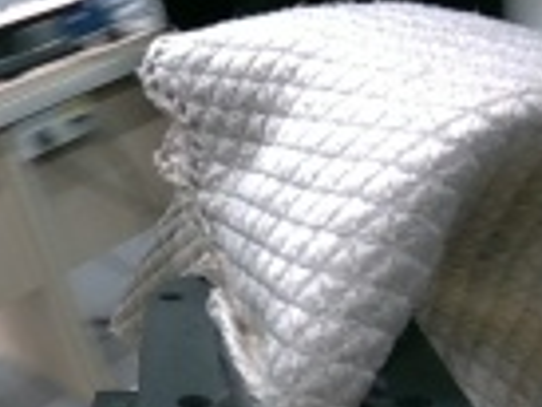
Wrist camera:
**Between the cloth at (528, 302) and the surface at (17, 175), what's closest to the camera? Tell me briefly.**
Closer: the cloth at (528, 302)

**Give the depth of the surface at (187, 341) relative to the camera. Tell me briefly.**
About 92 mm.

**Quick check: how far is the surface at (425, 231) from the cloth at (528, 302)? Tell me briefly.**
About 28 mm.

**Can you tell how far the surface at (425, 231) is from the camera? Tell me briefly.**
82 mm from the camera.

